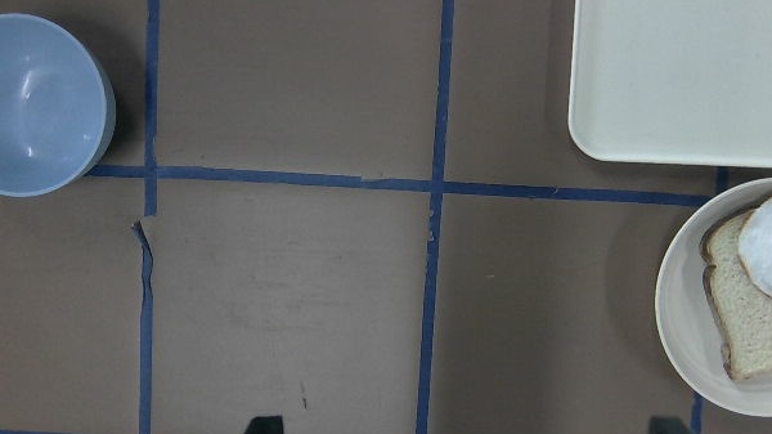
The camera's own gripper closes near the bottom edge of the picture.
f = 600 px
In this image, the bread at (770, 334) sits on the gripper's right.
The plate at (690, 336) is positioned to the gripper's right.
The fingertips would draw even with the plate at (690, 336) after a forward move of 13 inches.
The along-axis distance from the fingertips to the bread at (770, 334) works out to 13 inches.
